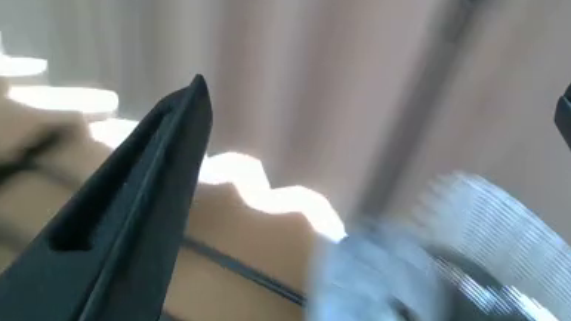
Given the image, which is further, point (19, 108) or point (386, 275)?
point (19, 108)

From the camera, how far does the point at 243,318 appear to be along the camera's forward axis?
0.930 m

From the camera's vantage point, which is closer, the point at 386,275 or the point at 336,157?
the point at 386,275

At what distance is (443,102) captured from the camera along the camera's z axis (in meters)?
0.839

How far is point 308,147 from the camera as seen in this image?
1034 mm

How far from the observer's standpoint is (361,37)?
78.8 cm

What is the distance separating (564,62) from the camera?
2.292ft

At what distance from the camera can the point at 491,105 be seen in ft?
2.626

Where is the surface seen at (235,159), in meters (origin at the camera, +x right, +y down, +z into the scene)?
(-0.108, -0.005, 1.131)

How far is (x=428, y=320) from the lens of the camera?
492mm

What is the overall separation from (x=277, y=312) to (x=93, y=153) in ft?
1.748

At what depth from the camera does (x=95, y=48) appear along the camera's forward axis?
3.452 ft

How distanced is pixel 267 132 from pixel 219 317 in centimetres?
37.2

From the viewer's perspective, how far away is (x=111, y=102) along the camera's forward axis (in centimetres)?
116.7

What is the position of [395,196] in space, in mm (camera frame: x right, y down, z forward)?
(243, 78, 1049)

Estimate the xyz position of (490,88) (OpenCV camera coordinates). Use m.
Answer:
(0.348, -0.122, 0.778)

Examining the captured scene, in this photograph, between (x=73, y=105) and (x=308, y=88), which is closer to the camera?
(x=308, y=88)

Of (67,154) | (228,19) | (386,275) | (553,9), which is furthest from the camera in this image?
(67,154)

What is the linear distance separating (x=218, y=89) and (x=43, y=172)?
0.395 metres

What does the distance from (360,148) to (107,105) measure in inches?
23.46

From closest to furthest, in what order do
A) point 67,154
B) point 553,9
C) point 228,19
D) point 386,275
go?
point 386,275 → point 553,9 → point 228,19 → point 67,154

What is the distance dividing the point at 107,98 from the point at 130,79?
3.90 inches

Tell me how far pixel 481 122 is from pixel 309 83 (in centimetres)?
32.7
